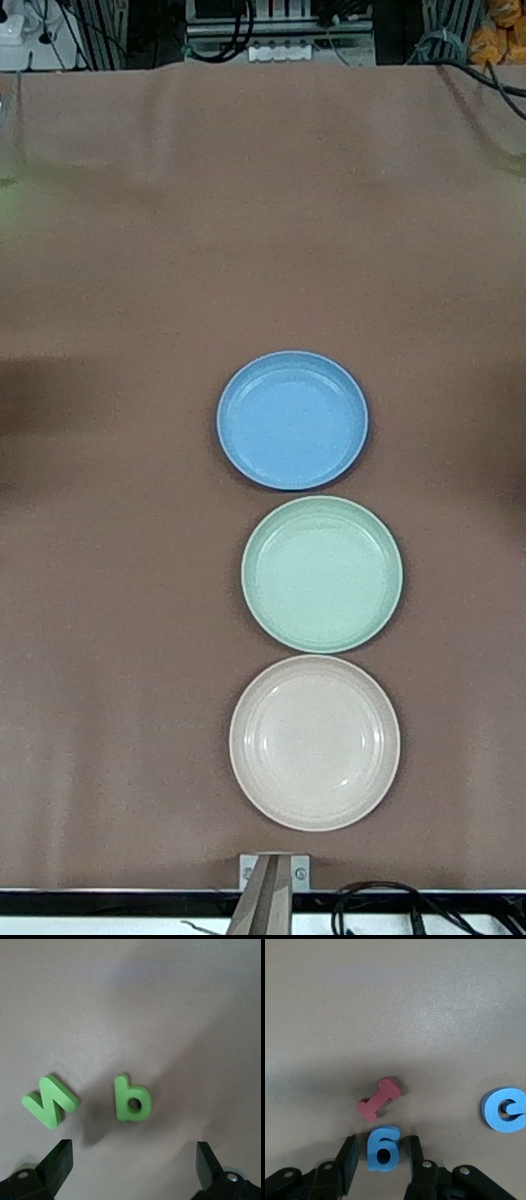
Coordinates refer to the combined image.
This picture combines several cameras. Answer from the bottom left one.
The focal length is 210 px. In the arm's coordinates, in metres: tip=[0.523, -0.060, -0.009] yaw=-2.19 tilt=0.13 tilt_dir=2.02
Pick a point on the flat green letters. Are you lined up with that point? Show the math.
Flat green letters: pixel (131, 1098)
Where the gripper would land: (134, 1151)
Offset right in the picture ≈ -0.001 m
Offset up in the picture ≈ 0.045 m
Picture right, in the arm's axes = (cos(yaw), sin(yaw)) = (cos(-2.19), sin(-2.19)) = (-0.580, -0.814)
Picture up, in the arm's axes = (-sin(yaw), cos(yaw)) = (0.814, -0.580)
Move = offset right * picture right + offset up * picture up = -0.001 * (-0.580, -0.814) + 0.045 * (0.814, -0.580) = (0.037, -0.025) m
New position = tip + move = (0.523, -0.060) + (0.037, -0.025) = (0.560, -0.085) m
Distance to move = sqrt(0.037^2 + (-0.025)^2) = 0.045 m
Lined up (within 0.02 m)? 0.045 >= 0.02, so no
